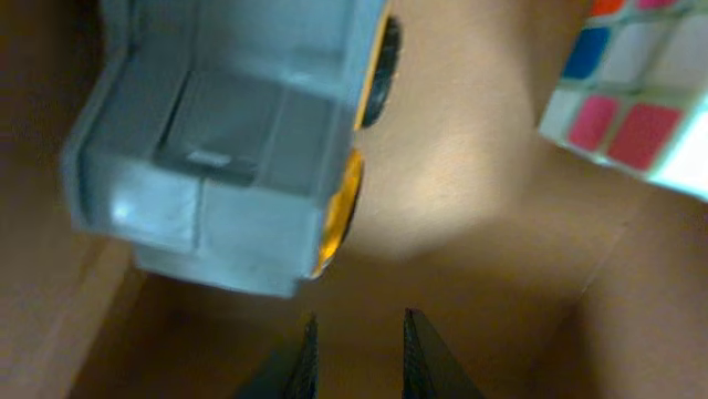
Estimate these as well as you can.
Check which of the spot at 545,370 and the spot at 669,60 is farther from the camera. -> the spot at 545,370
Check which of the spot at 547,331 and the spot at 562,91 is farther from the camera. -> the spot at 547,331
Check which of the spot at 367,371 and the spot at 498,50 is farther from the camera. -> the spot at 367,371
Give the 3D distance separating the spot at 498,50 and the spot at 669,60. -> 49 mm
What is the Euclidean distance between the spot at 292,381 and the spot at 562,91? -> 122 mm
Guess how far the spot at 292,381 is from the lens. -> 62 mm
